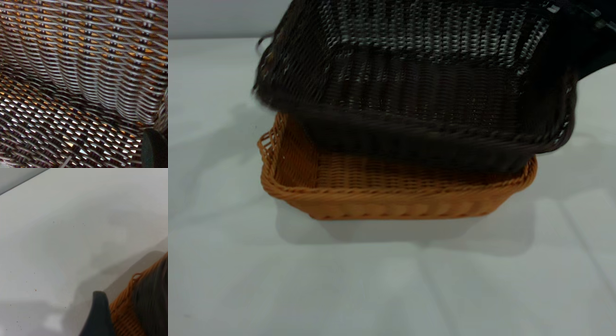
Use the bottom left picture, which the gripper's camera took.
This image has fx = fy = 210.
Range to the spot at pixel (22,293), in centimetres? 35.9 centimetres
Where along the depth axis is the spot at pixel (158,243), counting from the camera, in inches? 16.7 inches
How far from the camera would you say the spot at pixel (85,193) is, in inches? 17.5 inches
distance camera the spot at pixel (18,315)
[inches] 13.6 inches
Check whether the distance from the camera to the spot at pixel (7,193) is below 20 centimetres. Nope
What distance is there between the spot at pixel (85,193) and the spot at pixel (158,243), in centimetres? 17.6 centimetres
